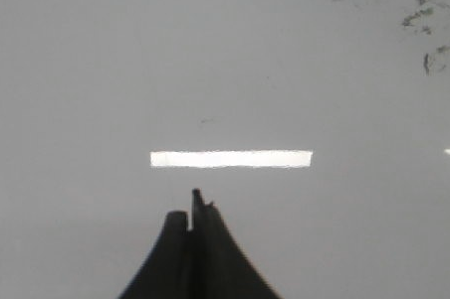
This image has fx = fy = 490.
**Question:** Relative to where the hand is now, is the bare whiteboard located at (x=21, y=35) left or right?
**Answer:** left

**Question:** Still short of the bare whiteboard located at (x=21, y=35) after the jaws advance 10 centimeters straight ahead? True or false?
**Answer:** true

